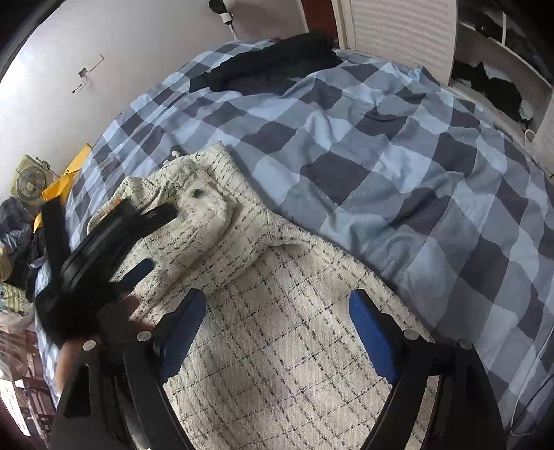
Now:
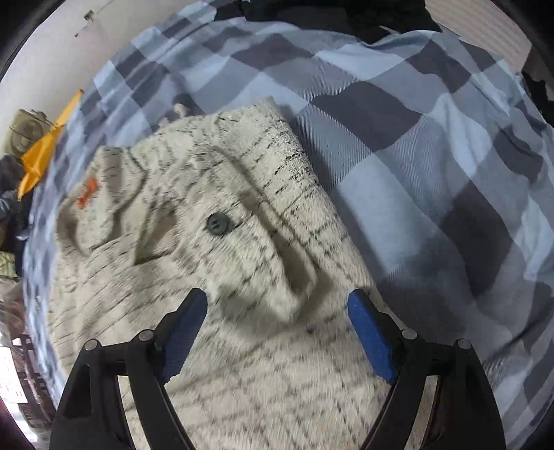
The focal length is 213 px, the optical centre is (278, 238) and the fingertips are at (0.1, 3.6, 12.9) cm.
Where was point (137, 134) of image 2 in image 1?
[149, 170]
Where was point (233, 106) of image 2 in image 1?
[203, 149]
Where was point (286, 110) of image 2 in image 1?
[228, 147]
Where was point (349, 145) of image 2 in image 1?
[257, 155]
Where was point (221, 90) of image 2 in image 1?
[197, 142]
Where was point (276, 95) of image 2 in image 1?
[223, 140]
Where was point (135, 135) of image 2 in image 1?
[148, 171]
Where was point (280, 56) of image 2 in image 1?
[228, 116]
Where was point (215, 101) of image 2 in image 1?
[194, 148]
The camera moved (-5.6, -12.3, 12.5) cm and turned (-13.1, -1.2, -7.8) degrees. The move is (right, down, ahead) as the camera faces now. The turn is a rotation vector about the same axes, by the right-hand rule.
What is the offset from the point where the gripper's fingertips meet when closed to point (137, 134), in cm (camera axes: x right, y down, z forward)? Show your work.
In image 1: (149, 170)
Lens distortion: large, but it has little effect on this depth
Corrected for the turn = (149, 170) rotated by (13.1, 1.2, 7.8) degrees = (155, 93)
Parallax in y = 93 - 134 = -41 px
Pixels from centre = 93 - 238 = -145 px
Depth = (focal length * move down - pixels from centre * move ahead) / parallax = (213 * (-12.3) - (-145) * 12.5) / (-41) = (-2619.9 - (-1812.5)) / (-41) = -807.4 / (-41) = 19.7 cm
Right of the camera ~ -17.7 cm
Down from the camera ~ -13.0 cm
Offset = (right, down, depth) - fingertips = (-17.7, -13.0, 19.7) - (0.1, 3.6, 12.9) = (-17.8, -16.6, 6.8) cm
If I closed now, would that point be between the fingertips? no
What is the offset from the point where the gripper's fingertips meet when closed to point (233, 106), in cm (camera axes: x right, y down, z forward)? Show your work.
In image 1: (203, 149)
Lens distortion: too large to triangulate
Depth ~ 16.4 cm
Right of the camera ~ -4.2 cm
Down from the camera ~ -12.1 cm
Offset = (right, down, depth) - fingertips = (-4.2, -12.1, 16.4) - (0.1, 3.6, 12.9) = (-4.3, -15.7, 3.5) cm
If I closed now, would that point be between the fingertips? no
